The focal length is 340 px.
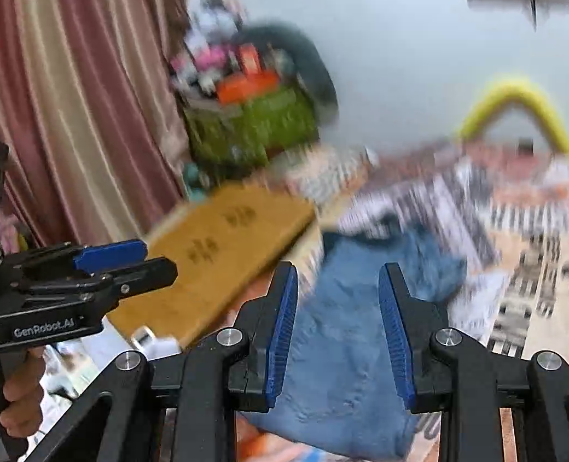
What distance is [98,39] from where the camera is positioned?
4.113 feet

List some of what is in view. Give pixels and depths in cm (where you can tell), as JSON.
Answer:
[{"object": "striped curtain", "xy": [33, 47]}, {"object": "jeans", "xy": [360, 354], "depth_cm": 34.3}]

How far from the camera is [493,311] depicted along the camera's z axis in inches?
13.07

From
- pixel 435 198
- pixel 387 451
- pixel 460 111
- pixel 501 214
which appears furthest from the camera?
pixel 460 111

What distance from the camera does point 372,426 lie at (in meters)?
0.269

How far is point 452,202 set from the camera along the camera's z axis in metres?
0.566

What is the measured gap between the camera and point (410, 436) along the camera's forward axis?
256mm

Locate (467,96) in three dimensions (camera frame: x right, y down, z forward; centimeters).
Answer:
(74.6, -54.8, 116.6)

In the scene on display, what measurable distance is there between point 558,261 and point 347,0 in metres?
1.375

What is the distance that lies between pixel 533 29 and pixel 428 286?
45.73 inches

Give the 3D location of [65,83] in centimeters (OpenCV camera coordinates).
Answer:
(-103.4, -62.1, 120.5)

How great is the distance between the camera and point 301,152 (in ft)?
3.648

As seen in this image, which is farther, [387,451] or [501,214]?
[501,214]

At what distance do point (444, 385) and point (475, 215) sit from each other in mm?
555

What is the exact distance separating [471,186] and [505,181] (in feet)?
0.227

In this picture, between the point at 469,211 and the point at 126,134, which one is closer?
the point at 469,211

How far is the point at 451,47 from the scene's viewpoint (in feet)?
3.557

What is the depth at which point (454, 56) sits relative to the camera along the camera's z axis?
1.099 meters
